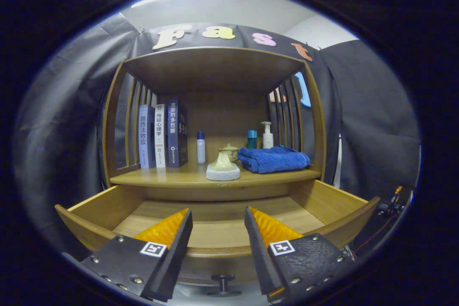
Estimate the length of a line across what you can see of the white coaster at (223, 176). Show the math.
Real span ≈ 7.1 cm
Edge pixels: (206, 173), (240, 171)
Span in the image = √((240 − 206)² + (173 − 171)²) = 34 px
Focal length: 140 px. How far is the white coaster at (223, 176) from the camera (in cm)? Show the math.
Depth = focal length × real span / span in the image = 140 × 7.1 / 34 = 29.2 cm
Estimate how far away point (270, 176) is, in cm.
30.9
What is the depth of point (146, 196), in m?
0.40
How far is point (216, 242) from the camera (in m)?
0.23
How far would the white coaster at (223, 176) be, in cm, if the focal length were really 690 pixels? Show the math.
Depth = focal length × real span / span in the image = 690 × 7.1 / 34 = 144.1 cm
